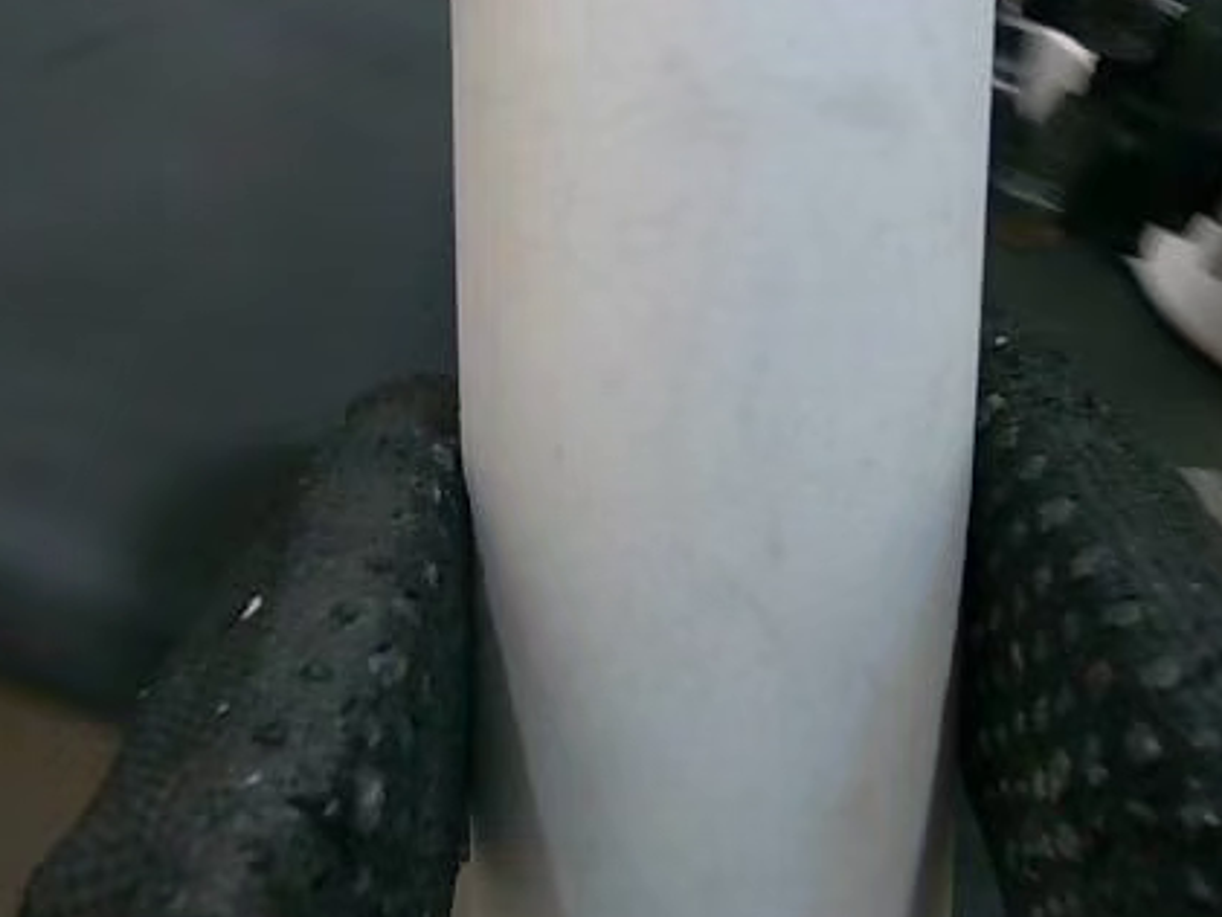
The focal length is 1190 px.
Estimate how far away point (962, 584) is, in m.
0.074
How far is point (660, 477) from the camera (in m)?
0.069
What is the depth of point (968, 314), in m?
0.072
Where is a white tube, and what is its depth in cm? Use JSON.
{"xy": [718, 306], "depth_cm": 6.7}
